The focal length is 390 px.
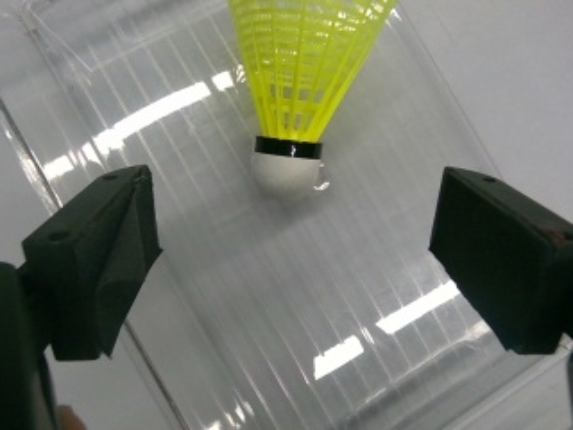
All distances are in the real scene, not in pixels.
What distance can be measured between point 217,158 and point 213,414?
10.8cm

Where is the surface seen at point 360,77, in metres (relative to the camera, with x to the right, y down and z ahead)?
(0.034, -0.063, 0.179)

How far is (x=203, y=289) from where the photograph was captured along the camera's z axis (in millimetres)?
164

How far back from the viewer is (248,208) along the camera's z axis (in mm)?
169

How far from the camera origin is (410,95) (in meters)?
0.182

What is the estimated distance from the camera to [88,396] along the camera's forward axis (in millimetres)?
155

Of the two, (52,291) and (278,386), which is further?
(278,386)

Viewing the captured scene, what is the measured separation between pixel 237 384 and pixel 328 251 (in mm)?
68

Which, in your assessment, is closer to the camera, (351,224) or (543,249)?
(543,249)

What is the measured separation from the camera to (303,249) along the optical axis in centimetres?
17.0

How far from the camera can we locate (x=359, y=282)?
17.2 centimetres

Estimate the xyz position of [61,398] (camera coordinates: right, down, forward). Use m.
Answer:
(-0.091, 0.074, 0.154)

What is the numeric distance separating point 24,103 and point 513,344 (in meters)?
0.192

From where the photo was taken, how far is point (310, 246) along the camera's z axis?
17.1cm

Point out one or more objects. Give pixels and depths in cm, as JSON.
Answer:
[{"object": "shuttlecock", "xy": [305, 61], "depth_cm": 13.6}]

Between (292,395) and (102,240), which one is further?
(292,395)

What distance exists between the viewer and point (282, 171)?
0.144 metres

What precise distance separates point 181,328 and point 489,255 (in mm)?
122
